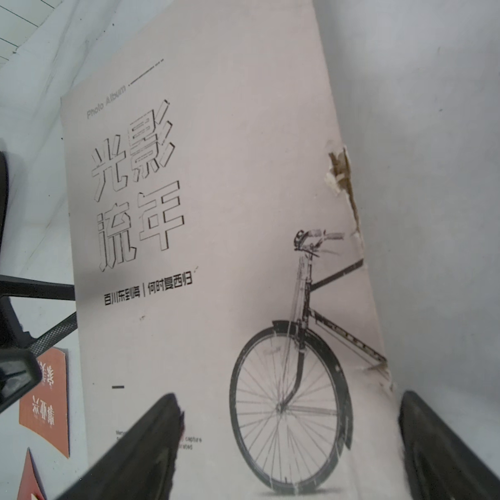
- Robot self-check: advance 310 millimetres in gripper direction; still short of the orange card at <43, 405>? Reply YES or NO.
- NO
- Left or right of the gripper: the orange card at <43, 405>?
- Left
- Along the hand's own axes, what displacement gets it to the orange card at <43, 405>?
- Left 285 millimetres, down 209 millimetres, forward 151 millimetres
